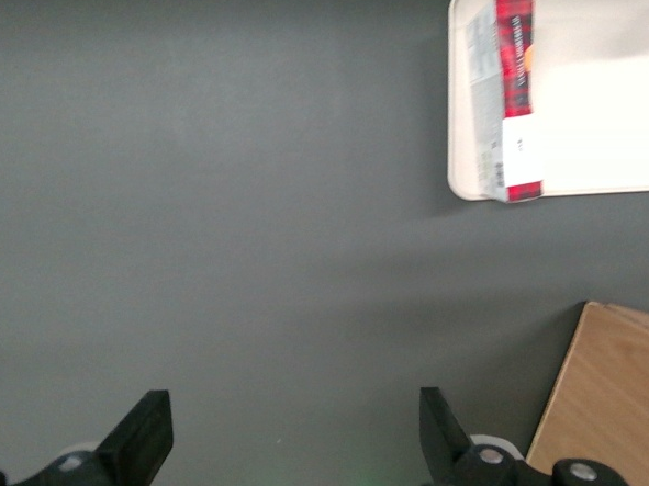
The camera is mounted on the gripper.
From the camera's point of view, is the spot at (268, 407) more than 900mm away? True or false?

false

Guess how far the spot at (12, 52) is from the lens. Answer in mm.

537mm

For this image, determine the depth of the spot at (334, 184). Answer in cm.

57.4cm

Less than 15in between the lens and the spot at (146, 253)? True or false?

false

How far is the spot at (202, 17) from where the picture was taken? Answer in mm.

531mm

